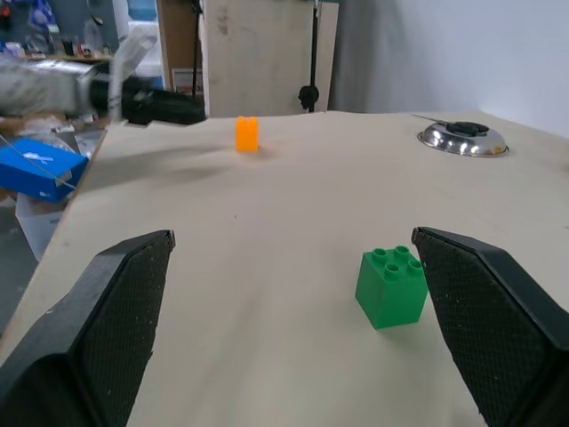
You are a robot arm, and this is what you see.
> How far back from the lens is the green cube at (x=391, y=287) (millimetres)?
approximately 212 mm
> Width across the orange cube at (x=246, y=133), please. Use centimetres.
approximately 3.2 cm
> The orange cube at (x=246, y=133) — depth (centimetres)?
approximately 48.8 cm
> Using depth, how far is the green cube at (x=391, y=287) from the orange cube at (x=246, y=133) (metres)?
approximately 0.336 m
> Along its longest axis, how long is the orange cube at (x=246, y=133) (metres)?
approximately 0.047 m
